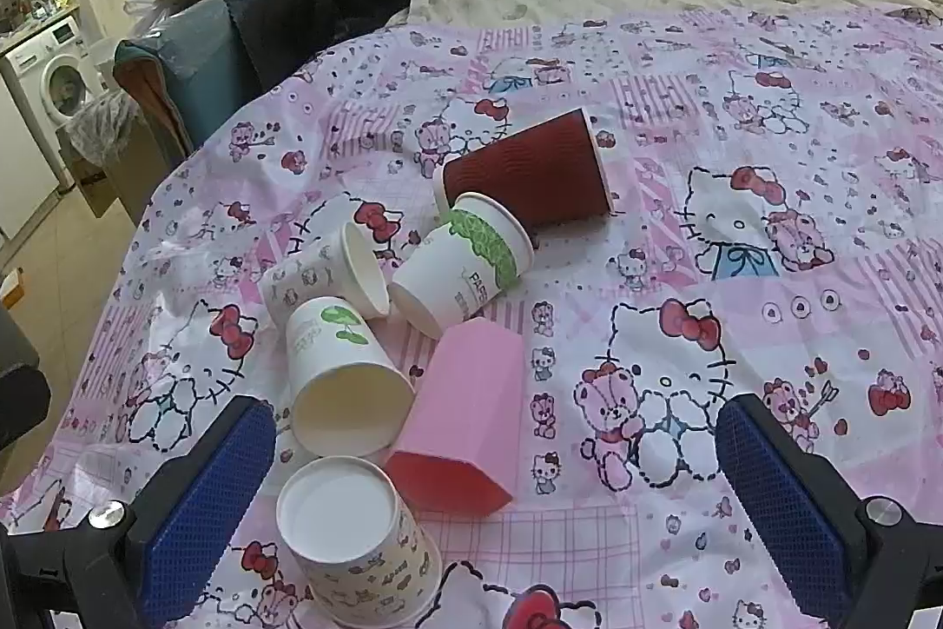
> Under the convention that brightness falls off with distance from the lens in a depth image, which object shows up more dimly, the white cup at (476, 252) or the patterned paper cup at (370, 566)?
the white cup
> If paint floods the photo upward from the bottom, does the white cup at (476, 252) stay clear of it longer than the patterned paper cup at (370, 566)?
yes
